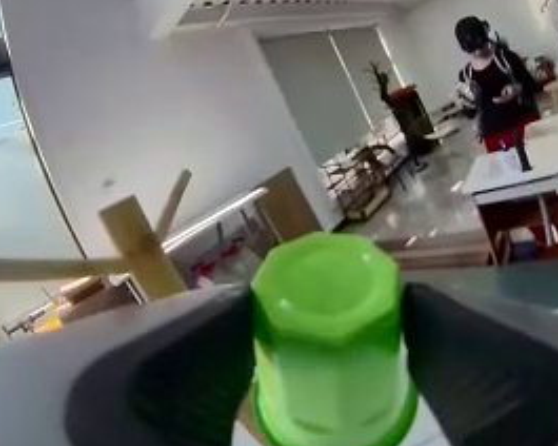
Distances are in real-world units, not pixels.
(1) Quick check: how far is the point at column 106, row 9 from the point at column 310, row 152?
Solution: 261cm.
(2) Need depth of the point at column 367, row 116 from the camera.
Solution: 442cm.
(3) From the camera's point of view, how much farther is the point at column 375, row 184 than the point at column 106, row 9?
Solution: 173cm.
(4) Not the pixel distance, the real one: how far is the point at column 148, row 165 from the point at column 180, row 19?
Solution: 138cm.
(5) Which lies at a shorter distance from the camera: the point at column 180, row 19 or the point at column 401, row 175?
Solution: The point at column 180, row 19.
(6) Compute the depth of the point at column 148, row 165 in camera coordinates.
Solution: 249cm.
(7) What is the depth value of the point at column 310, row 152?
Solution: 368cm.
